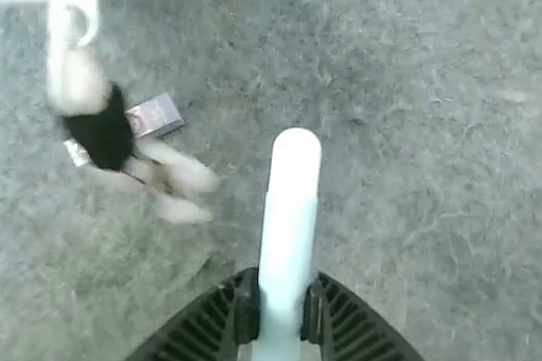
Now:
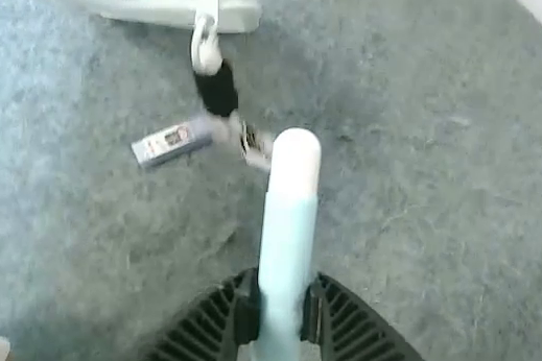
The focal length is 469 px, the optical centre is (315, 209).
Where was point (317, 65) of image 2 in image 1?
[321, 13]
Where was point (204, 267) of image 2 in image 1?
[171, 302]
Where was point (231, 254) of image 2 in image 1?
[207, 281]
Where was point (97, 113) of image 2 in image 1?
[23, 91]
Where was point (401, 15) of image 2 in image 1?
out of view
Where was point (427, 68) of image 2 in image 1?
[474, 13]
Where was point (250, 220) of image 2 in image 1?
[229, 238]
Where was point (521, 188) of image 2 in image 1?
out of view
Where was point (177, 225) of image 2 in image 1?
[134, 247]
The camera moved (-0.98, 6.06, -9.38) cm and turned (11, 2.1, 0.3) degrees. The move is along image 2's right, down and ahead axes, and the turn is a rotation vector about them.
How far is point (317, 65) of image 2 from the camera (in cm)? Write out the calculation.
Match in image 1: (321, 13)
Lens distortion: small
Corrected for the turn = (321, 13) rotated by (-11, -2.1, -0.3) degrees = (303, 112)
Disparity in y = 112 - 65 = 47 px
Pixels from centre = 112 - 209 = -97 px
Depth = (focal length * move down - pixels from centre * move ahead) / disparity = (469 * 6.06 - (-97) * (-9.38)) / 47 = (2842.14 - 909.86) / 47 = 1932.28 / 47 = 41.1 cm
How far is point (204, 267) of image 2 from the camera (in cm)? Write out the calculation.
Match in image 1: (171, 302)
Lens distortion: small
Corrected for the turn = (171, 302) rotated by (-11, -2.1, -0.3) degrees = (143, 403)
Disparity in y = 403 - 267 = 136 px
Pixels from centre = 403 - 209 = 194 px
Depth = (focal length * move down - pixels from centre * move ahead) / disparity = (469 * 6.06 - 194 * (-9.38)) / 136 = (2842.14 - (-1819.72)) / 136 = 4661.86 / 136 = 34.3 cm
